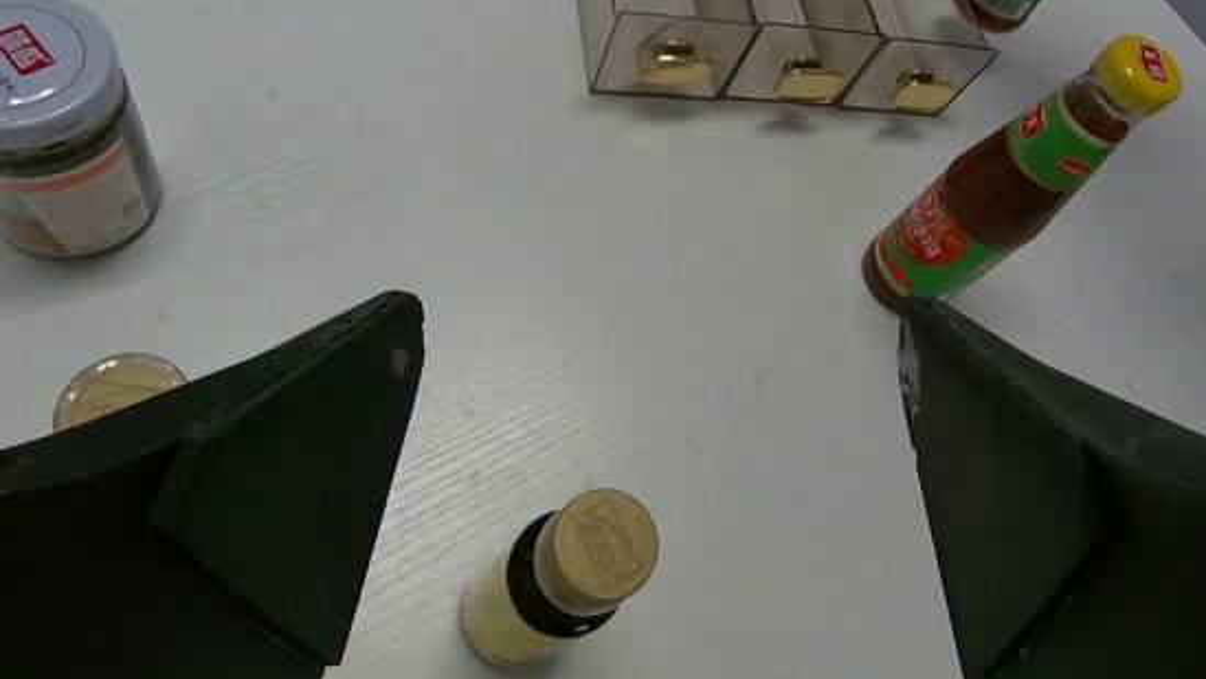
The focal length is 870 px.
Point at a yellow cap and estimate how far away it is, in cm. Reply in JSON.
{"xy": [1139, 75], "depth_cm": 33.0}
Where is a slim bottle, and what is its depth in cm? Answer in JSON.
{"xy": [998, 196], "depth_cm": 39.0}
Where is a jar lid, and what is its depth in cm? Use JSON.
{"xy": [60, 75], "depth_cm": 29.0}
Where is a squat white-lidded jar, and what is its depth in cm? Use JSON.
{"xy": [80, 185], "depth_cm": 31.3}
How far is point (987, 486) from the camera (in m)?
0.10
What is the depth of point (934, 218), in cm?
42.2
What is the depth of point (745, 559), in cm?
37.9
